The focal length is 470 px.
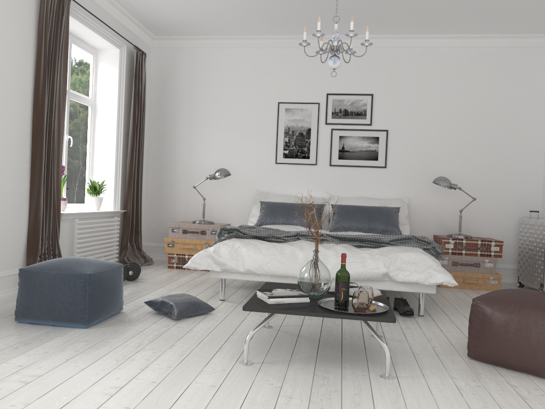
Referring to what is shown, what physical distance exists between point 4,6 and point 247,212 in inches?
140

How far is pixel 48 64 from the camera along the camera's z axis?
4.18m

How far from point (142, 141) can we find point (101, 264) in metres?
3.08

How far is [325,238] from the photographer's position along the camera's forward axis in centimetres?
428

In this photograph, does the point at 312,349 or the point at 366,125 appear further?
the point at 366,125

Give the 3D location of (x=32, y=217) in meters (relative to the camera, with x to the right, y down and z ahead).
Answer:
(-2.08, 0.11, 4.10)

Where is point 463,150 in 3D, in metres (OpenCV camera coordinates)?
(2.38, -0.67, 5.89)

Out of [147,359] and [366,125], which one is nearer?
[147,359]

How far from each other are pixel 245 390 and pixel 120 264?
1703 mm

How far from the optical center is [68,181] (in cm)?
531

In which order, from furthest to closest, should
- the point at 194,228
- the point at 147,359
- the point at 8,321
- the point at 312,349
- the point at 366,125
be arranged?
the point at 366,125, the point at 194,228, the point at 8,321, the point at 312,349, the point at 147,359

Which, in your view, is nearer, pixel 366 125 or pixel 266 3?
pixel 266 3

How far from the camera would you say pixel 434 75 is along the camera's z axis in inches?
234

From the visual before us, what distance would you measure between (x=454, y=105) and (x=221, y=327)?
14.0 feet

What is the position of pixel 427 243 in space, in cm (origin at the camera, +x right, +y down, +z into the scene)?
(136, 34, 416)

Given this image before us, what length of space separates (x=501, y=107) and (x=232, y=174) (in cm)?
349

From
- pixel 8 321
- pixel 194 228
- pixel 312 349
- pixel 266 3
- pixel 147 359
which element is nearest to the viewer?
pixel 147 359

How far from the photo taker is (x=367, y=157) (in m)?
6.06

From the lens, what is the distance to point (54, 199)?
14.1 ft

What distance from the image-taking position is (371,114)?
604 centimetres

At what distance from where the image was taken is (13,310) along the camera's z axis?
11.4 ft

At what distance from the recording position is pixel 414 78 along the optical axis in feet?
19.6

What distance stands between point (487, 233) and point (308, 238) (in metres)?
2.79
